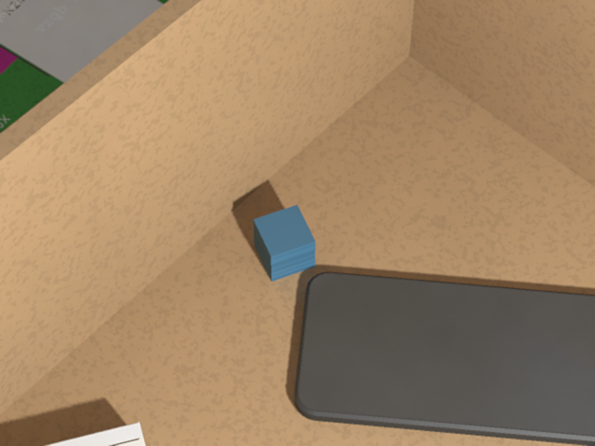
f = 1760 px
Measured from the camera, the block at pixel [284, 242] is 0.820 m away.
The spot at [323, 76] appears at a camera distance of 0.845 m.
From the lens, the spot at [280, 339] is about 0.817 m away.
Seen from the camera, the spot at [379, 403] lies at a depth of 0.790 m.
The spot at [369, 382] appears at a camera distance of 0.796 m.
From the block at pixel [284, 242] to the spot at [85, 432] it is 0.127 m.
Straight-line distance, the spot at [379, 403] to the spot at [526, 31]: 0.187 m.
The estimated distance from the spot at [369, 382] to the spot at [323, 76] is 0.152 m.
